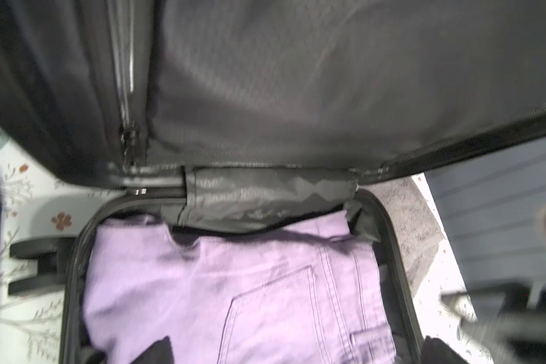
The vertical direction in the image that takes the gripper away from the luggage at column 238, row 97 is down.
the depth move for the purple garment at column 266, row 307 to reach the luggage, relative to the camera, is closer
The way the purple garment at column 266, row 307 must go, vertically in the frame, to land at the luggage is up.
To align with the gripper, the purple garment at column 266, row 307 must be shifted in the image frame to the right.
For the luggage to line up with the gripper, a person would need to move it in this view to the right.
